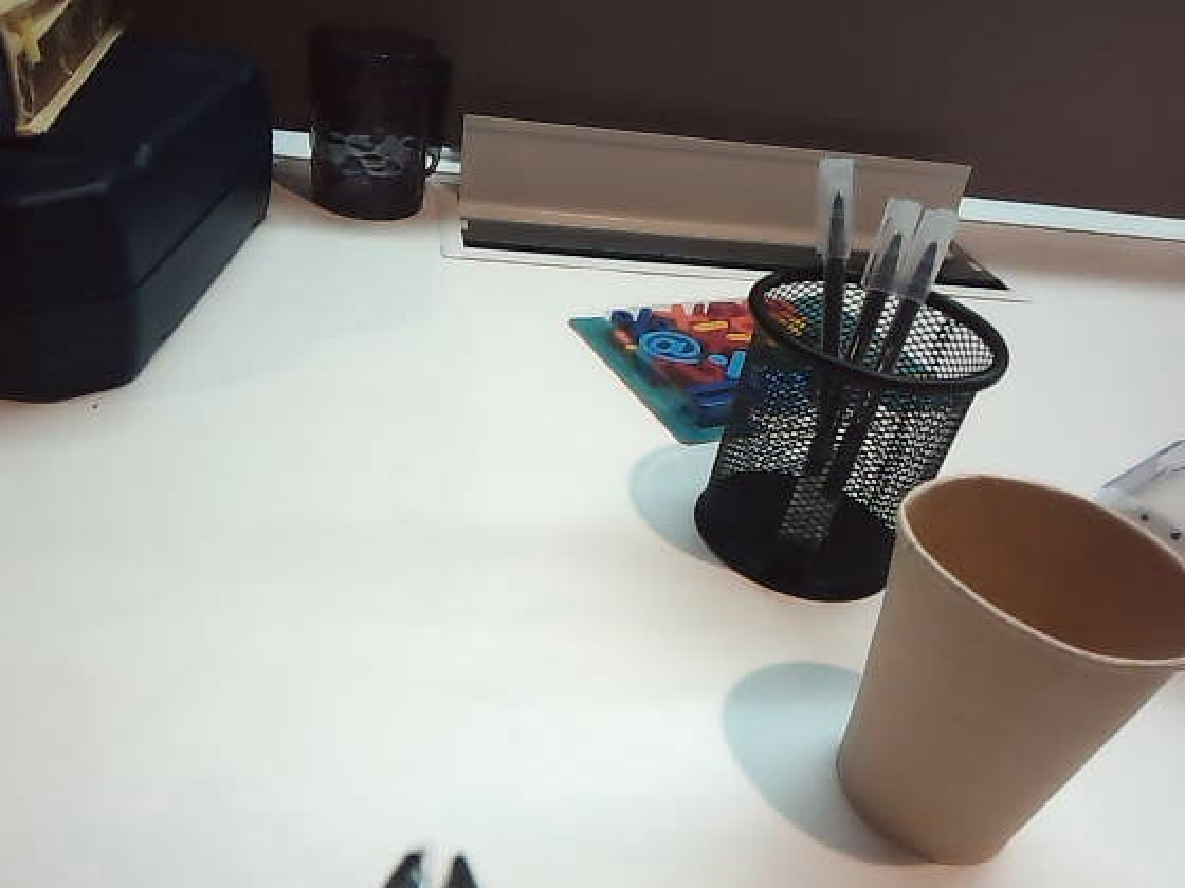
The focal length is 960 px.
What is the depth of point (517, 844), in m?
0.27
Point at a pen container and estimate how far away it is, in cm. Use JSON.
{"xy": [847, 434], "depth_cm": 32.6}
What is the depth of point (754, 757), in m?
0.30
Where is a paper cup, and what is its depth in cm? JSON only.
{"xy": [1004, 667], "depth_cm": 22.7}
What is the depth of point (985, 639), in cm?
22.7
